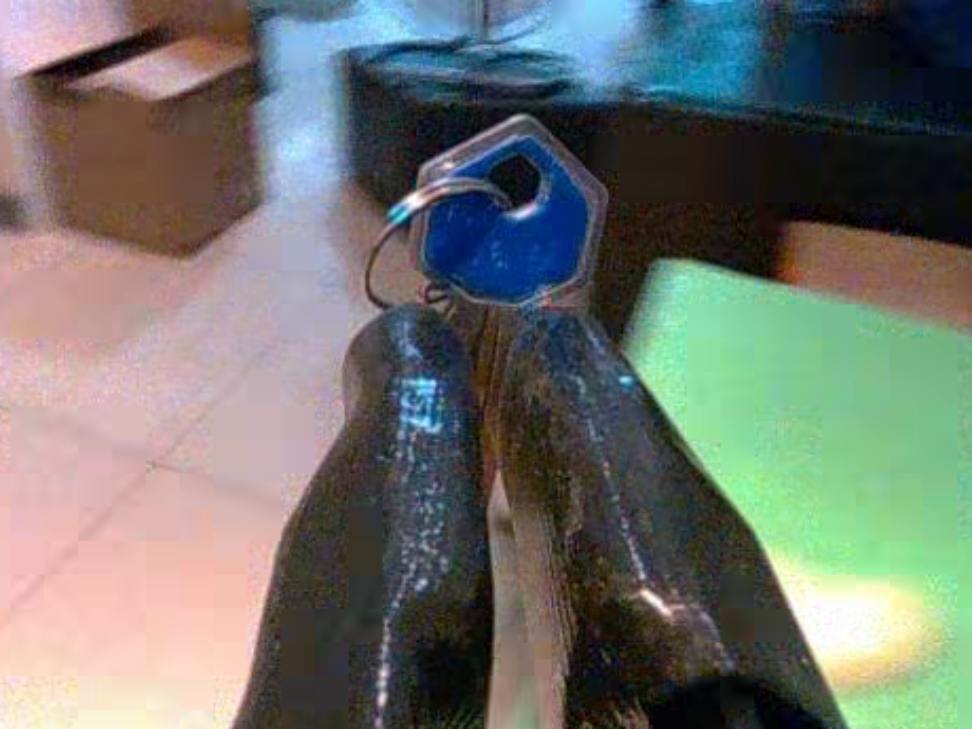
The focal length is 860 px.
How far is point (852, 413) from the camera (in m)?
0.449
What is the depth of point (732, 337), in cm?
50.1
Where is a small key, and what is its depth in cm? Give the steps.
Location: (522, 256)
Edge pixels: (436, 205), (603, 218)
Size in pixels = sqrt((603 - 436)^2 + (218 - 205)^2) = 168 px
True size ≈ 2.1 cm
Depth = focal length * true size / size in pixels = 860 * 2.1 / 168 = 10.8 cm
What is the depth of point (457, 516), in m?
0.064
